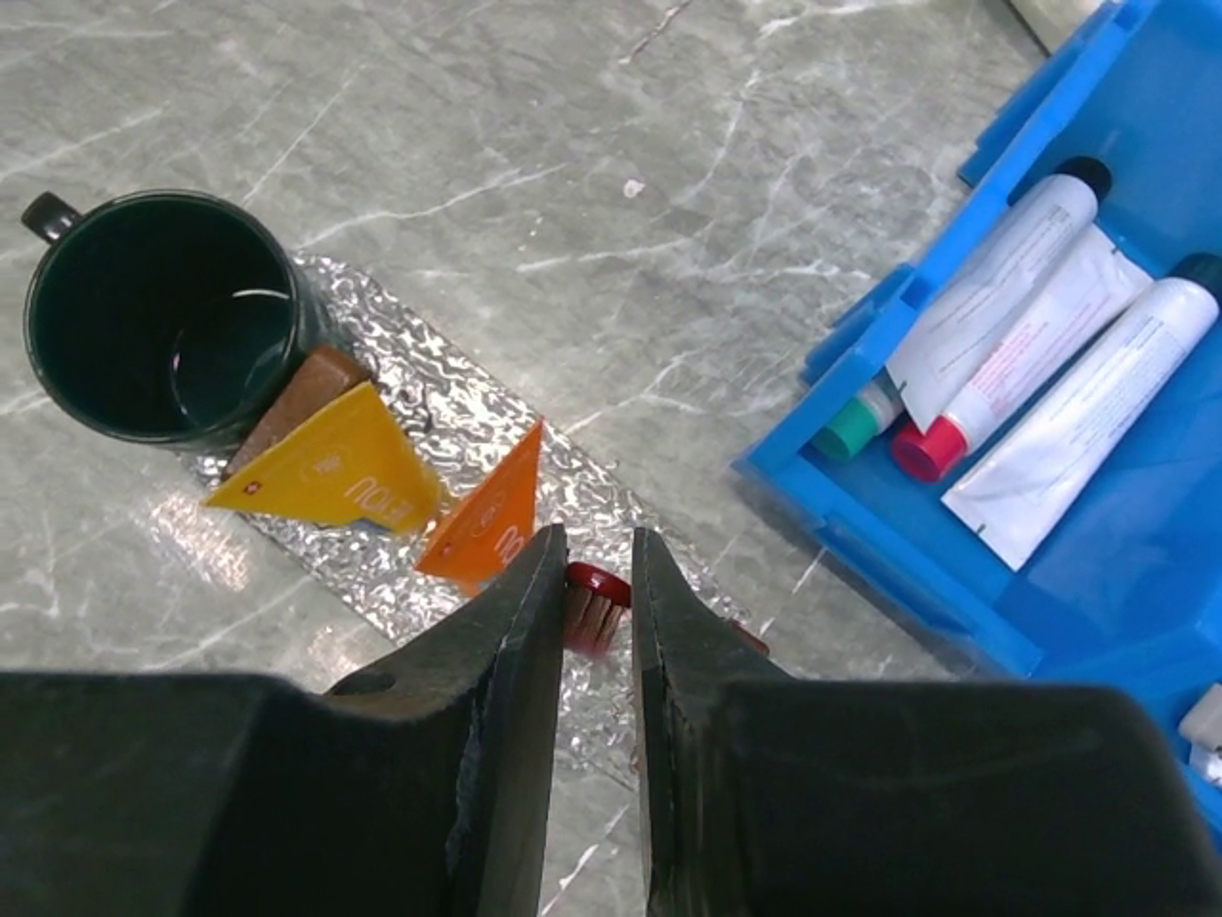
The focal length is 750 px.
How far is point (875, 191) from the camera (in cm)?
37.2
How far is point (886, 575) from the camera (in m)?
0.303
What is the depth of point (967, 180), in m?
0.371
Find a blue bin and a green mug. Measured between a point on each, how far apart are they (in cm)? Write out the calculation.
Blue bin: pixel (1114, 602), depth ≈ 28.0 cm
Green mug: pixel (172, 316), depth ≈ 31.4 cm
Offset in the image plane ≈ 39.2 cm
Depth offset = 31.4 - 28.0 = 3.4 cm
Distance = √(offset in the image plane² + depth offset²) = √(39.2² + 3.4²) = 39.3 cm
